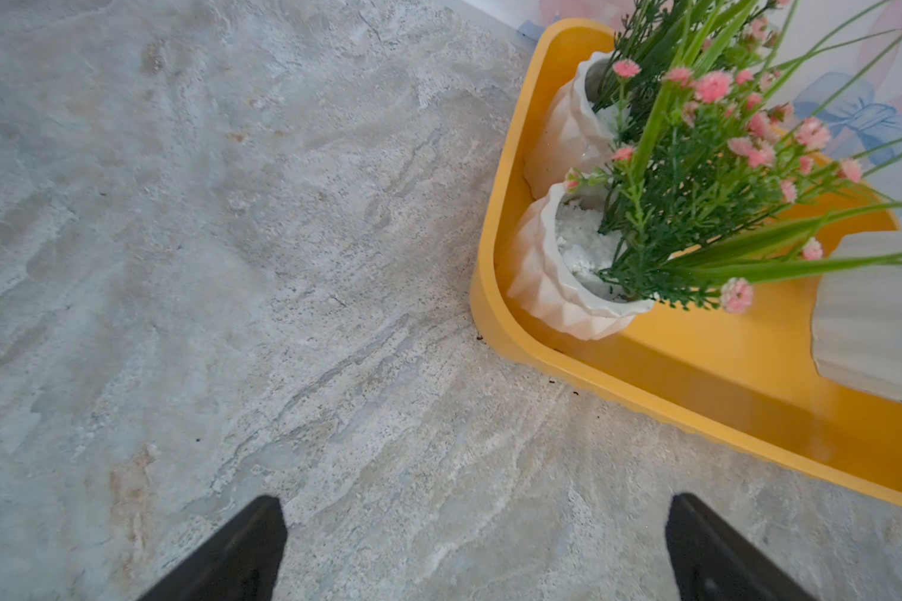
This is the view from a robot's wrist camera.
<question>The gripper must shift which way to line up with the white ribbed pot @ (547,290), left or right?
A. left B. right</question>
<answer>B.</answer>
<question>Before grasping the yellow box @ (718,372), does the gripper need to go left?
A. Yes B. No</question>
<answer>B.</answer>
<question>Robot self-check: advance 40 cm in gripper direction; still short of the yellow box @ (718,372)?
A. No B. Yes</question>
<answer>A.</answer>
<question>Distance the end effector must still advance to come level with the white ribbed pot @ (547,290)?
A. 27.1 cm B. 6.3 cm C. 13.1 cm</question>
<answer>C.</answer>
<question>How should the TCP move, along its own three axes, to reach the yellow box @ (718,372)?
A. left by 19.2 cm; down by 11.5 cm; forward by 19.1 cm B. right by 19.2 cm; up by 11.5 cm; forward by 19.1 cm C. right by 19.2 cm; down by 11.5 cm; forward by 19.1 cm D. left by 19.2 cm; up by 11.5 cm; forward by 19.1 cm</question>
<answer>C.</answer>
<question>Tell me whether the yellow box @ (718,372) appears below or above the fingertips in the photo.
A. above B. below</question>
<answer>A.</answer>
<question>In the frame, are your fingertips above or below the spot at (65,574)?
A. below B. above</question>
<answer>B.</answer>
